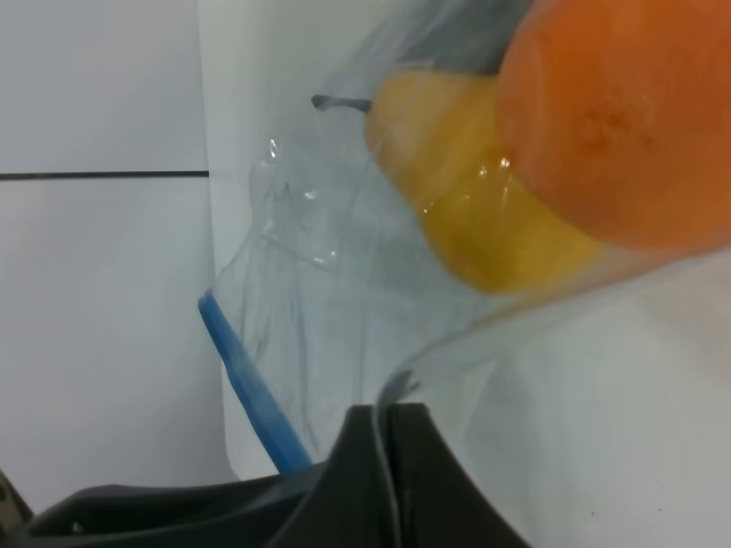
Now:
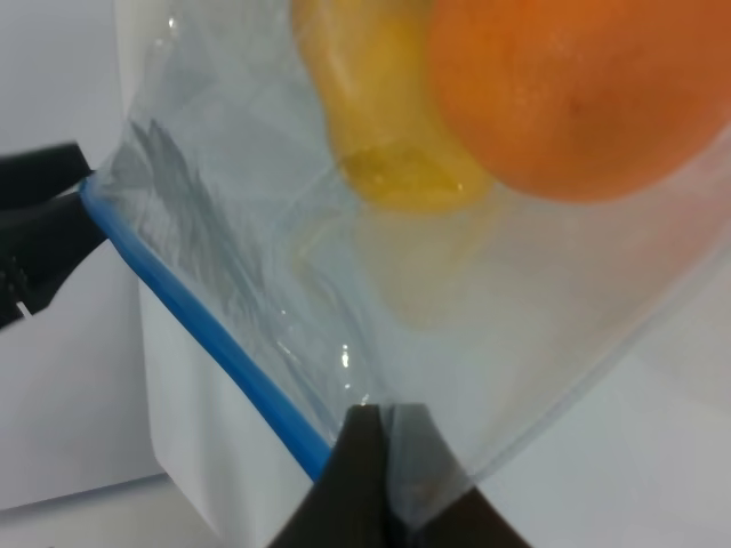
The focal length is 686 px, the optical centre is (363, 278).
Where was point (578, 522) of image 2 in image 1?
out of view
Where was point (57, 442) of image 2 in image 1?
[132, 448]
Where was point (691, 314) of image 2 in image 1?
out of view
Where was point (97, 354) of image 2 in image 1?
[174, 359]
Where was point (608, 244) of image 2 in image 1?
out of view
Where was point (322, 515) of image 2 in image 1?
on the gripper
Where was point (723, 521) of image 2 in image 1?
out of view
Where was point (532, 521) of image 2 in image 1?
out of view
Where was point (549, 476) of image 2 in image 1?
out of view
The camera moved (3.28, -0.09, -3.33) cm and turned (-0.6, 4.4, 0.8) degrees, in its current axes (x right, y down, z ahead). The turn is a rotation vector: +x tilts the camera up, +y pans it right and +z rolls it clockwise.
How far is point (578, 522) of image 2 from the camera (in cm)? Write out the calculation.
Same point in image 1: out of view, so can't triangulate
Depth ≈ 25.1 cm
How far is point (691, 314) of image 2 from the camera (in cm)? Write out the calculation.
Same point in image 1: out of view, so can't triangulate
Depth ≈ 20.3 cm
